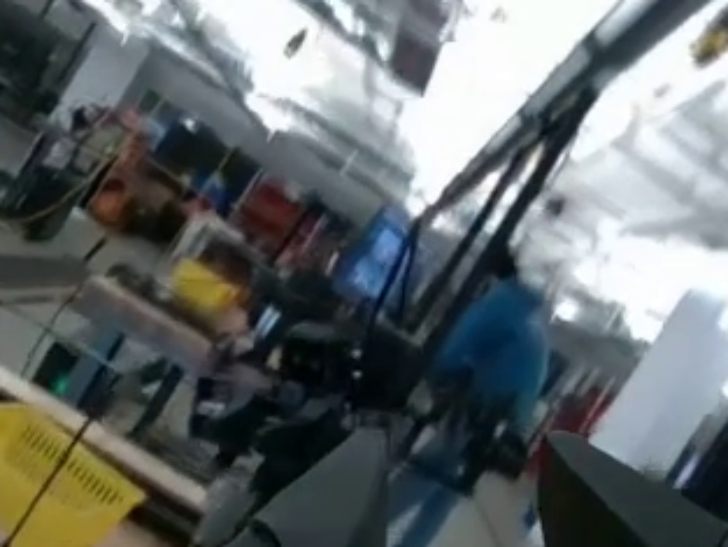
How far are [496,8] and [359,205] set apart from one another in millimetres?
1400

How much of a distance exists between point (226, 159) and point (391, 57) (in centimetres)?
113.5

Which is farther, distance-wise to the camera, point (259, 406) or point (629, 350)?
point (629, 350)

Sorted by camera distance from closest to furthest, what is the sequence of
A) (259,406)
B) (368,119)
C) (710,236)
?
1. (259,406)
2. (710,236)
3. (368,119)

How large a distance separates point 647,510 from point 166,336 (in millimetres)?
1724

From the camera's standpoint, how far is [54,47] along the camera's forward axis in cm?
467.4

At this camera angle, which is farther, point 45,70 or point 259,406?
point 45,70

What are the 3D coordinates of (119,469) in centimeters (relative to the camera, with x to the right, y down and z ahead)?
(-25.8, 20.8, 79.9)

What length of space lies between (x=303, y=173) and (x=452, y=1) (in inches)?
53.24

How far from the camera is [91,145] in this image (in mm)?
4624

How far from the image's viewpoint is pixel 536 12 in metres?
3.465

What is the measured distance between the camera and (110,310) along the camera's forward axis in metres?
1.691

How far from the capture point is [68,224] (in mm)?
4572

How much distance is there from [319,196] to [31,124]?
5.746 ft

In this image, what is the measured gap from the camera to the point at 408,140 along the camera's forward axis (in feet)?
14.871

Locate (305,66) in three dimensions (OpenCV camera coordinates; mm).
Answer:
(-334, -1213, 4599)

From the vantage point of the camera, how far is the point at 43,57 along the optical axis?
4666 mm

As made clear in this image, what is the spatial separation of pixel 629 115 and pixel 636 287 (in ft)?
3.152

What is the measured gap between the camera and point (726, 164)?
3634 mm

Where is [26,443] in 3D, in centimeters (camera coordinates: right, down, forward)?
(-30.2, 15.3, 68.1)

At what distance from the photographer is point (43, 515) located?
572 mm

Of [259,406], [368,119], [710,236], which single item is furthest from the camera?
[368,119]

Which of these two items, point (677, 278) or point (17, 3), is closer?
point (677, 278)
